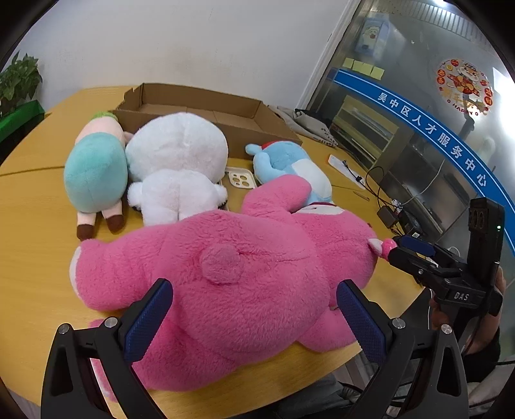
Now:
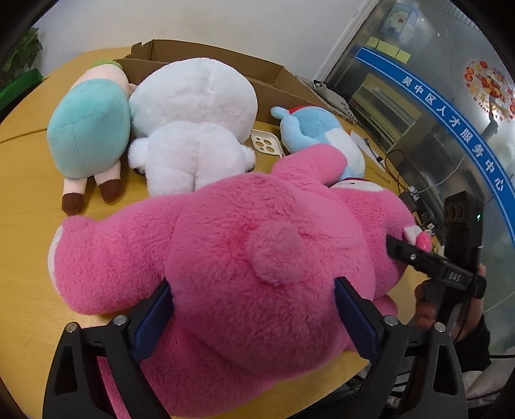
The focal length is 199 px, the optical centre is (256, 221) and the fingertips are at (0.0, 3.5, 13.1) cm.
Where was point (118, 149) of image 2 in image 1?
[120, 191]
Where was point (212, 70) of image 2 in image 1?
[187, 125]
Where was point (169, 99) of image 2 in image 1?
[155, 153]
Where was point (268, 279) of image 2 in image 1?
[210, 278]
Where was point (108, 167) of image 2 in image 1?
[112, 205]
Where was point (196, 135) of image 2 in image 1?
[177, 180]
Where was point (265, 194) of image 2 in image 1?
[219, 227]
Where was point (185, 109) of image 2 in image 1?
[168, 160]
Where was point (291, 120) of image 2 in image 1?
[261, 156]
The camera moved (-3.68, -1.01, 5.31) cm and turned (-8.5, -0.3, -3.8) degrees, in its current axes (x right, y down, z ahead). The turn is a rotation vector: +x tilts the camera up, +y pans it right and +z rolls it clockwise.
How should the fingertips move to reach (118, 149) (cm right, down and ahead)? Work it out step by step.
In image 1: (120, 191)
Lens distortion: too large to triangulate
Estimated depth ≈ 15.4 cm
Right of the camera ≈ -13.7 cm
Down from the camera ≈ -7.2 cm
Offset = (right, down, depth) - fingertips = (-13.7, -7.2, 15.4) - (0.0, 3.5, 13.1) = (-13.7, -10.7, 2.3) cm
Is that point where the fingertips would close? no
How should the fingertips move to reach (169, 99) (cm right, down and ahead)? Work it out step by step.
In image 1: (155, 153)
Lens distortion: significant, but it mostly cancels in the depth
Without the rotation = (155, 153) rotated by (8.5, 0.3, 3.8) degrees = (156, 111)
Disparity in x = 156 - 169 = -13 px
Pixels from centre = 156 - 256 = -100 px
Depth = (focal length * move right - pixels from centre * move ahead) / disparity = (199 * (-3.68) - (-100) * 5.31) / (-13) = (-732.32 - (-531)) / (-13) = -201.32 / (-13) = 15.5 cm
Right of the camera ≈ -8.6 cm
Down from the camera ≈ -12.0 cm
Offset = (right, down, depth) - fingertips = (-8.6, -12.0, 15.5) - (0.0, 3.5, 13.1) = (-8.6, -15.5, 2.4) cm
Is that point where the fingertips would close? no
